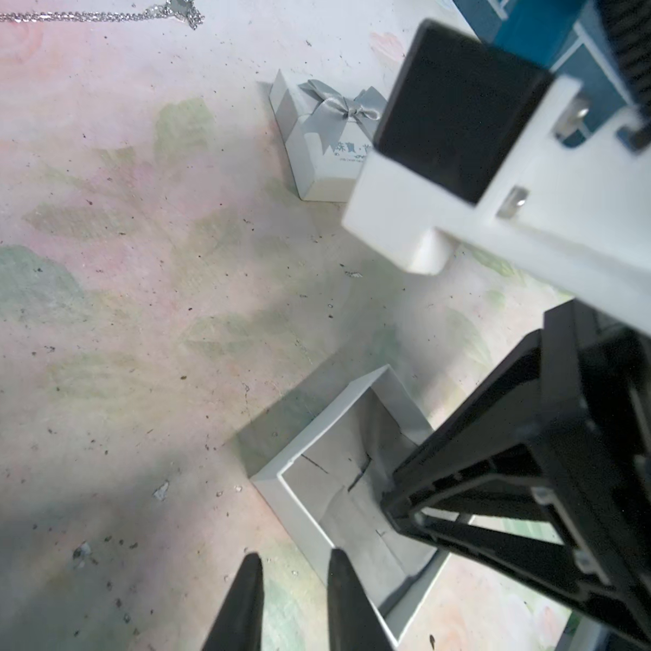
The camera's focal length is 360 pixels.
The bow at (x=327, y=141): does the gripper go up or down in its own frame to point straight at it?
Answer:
up
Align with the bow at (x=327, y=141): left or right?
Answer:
right
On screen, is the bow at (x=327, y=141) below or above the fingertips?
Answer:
above
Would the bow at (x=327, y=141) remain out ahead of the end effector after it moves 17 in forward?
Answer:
no
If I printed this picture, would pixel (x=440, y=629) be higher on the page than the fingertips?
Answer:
no
